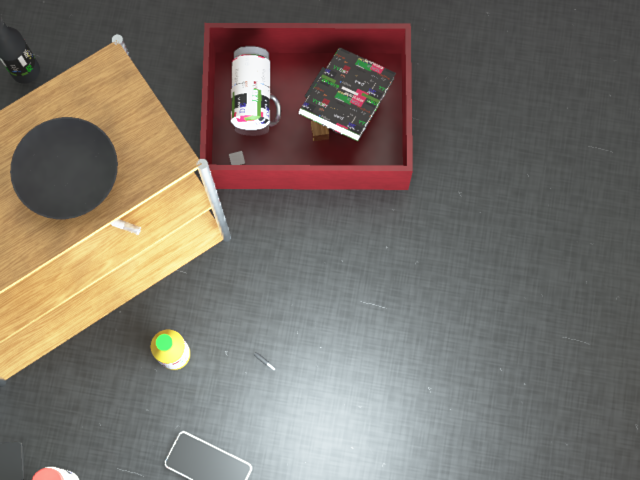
If I'm looking through this camera, how far away is the bowl near (64, 168)? Give it in cm. Reply in plain English.

Roughly 178 centimetres from the viewpoint.

If I'm looking through this camera, how far away is the bottle near (170, 349)? Give it in cm. Reply in plain English.

Roughly 205 centimetres from the viewpoint.

If I'm looking through this camera, how far away is the block near (319, 131)? Give it in cm. Reply in plain English.

Roughly 224 centimetres from the viewpoint.

If I'm looking through this camera, how far away is the jar near (250, 88)? Give it in cm. Reply in plain English.

Roughly 214 centimetres from the viewpoint.

If I'm looking through this camera, how far away is point (44, 318)? Give it in cm. Reply in plain English.

Roughly 218 centimetres from the viewpoint.

If I'm looking through this camera, how far away is point (247, 192)? Give it in cm. Reply in plain English.

Roughly 225 centimetres from the viewpoint.

Can you tell how far point (3, 371) is from the camera? Give it in cm. Reply in plain English.

Roughly 215 centimetres.

Is point (480, 69) out past 100 centimetres from the camera? Yes or no?

yes

